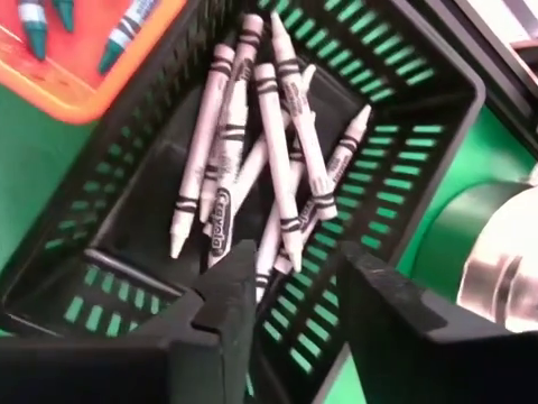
> Is it a move to the right to line the TCP up with the blue-green crayon seen at (36, 40)? (Y/N)
N
> Tell me whether the hand should shift up or down, as the wrist camera sees it, to point at the blue-green crayon seen at (36, 40). Reply in plain English.
Head up to aim at the blue-green crayon seen at (36, 40).
> Camera-to-blue-green crayon seen at (36, 40) range? Roughly is fine. Reply in plain English.
Its depth is about 135mm.
